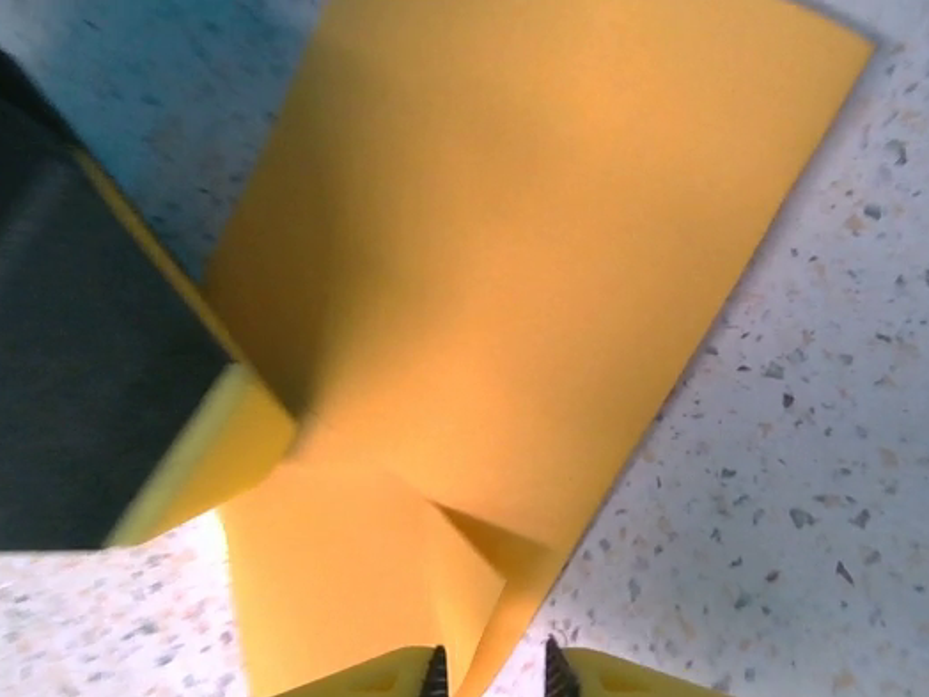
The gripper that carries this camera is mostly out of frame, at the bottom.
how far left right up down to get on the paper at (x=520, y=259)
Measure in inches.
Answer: The offset is 0.2 inches to the right and 1.6 inches up.
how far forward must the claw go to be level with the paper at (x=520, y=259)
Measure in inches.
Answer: Close to 2.6 inches.
